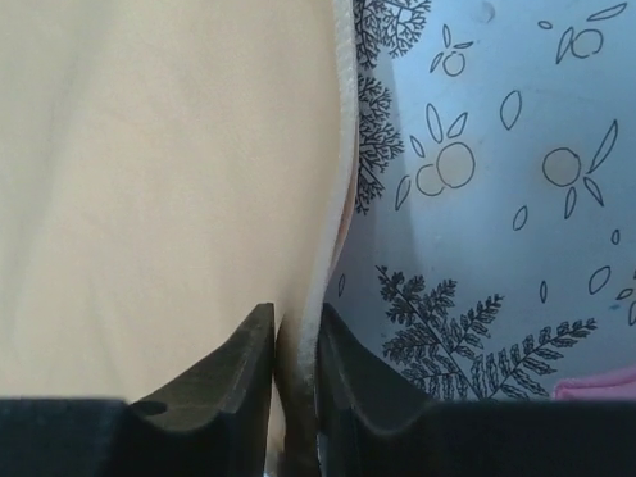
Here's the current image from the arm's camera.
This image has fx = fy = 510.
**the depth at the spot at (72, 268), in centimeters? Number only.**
21.3

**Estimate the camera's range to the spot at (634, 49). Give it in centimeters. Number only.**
10.7

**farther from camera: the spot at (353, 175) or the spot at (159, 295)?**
spot at (159, 295)

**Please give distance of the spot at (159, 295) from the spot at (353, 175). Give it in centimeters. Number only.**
9.3

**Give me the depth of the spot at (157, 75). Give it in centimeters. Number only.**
17.3

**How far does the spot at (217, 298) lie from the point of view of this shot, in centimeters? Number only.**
17.4

